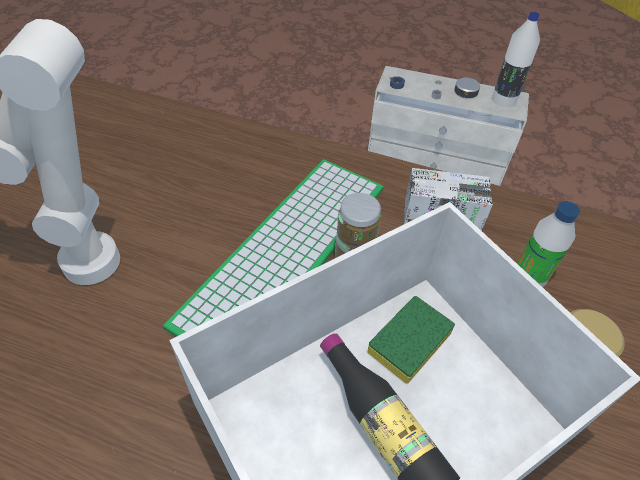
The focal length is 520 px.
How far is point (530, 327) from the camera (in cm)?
65.4
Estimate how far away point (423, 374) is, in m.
0.721
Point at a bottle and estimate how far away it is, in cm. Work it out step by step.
Position in the image: (550, 243)
Edge pixels: (534, 230), (567, 250)
Size in the image = sqrt((567 - 534)**2 + (250 - 230)**2) = 39 px
Real size ~ 5.4 cm
Distance = focal length * real size / size in the image = 520 * 5.4 / 39 = 72.0 cm
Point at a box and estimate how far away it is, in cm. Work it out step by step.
Position in the image: (446, 190)
Edge pixels: (406, 195), (491, 203)
Size in the image = sqrt((491 - 406)**2 + (203 - 195)**2) = 85 px
Real size ~ 13.5 cm
Distance = focal length * real size / size in the image = 520 * 13.5 / 85 = 82.6 cm
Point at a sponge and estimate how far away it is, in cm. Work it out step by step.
Position in the image: (410, 339)
Edge pixels: (390, 320), (431, 355)
Size in the image = sqrt((431 - 390)**2 + (355 - 320)**2) = 54 px
Real size ~ 7.5 cm
Distance = focal length * real size / size in the image = 520 * 7.5 / 54 = 72.2 cm
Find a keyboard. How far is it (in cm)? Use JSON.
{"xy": [277, 246], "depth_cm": 84.2}
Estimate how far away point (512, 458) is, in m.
0.652
